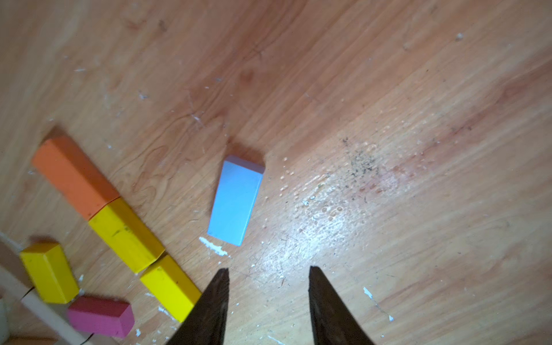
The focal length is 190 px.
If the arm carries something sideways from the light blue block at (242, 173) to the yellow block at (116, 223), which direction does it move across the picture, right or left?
left
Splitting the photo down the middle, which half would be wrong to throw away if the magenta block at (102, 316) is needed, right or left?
left
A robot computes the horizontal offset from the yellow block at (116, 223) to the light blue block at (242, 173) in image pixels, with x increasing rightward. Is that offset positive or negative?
positive
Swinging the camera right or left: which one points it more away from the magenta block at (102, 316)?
right
